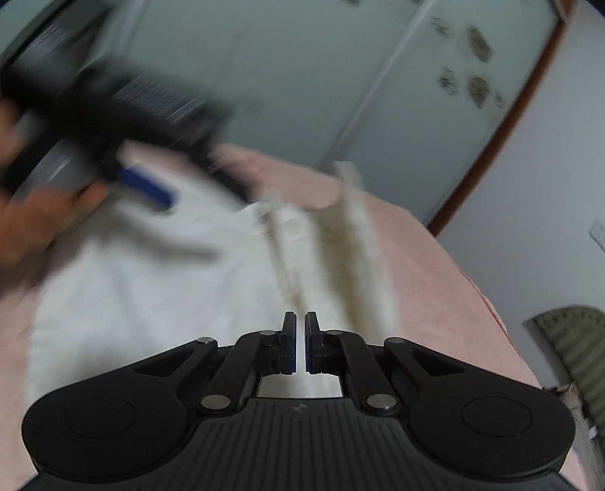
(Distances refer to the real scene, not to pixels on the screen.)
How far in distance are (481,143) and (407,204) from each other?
55.8 centimetres

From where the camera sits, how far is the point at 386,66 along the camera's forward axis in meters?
0.757

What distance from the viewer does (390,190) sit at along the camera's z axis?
1.210 meters

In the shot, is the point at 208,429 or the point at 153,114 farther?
the point at 153,114

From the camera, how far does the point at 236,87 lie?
67.5 centimetres

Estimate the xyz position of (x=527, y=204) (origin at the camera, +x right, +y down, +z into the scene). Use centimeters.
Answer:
(112.6, -25.3, 106.5)

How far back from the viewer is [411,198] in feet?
4.273

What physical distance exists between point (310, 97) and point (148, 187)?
2.498 ft

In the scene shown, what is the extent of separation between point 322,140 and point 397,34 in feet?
1.539

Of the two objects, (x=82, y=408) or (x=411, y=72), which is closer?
(x=82, y=408)

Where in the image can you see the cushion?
(579,348)

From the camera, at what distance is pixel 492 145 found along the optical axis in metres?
1.200

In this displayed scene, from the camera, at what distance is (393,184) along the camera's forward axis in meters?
1.189

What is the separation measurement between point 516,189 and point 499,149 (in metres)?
0.244

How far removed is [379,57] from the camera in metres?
0.729

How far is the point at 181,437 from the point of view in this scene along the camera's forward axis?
0.139 feet

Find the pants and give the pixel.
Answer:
(151, 283)

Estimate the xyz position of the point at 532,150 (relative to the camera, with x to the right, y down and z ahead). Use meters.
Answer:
(1.207, -0.547, 1.036)

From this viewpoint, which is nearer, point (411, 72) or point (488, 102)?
point (411, 72)
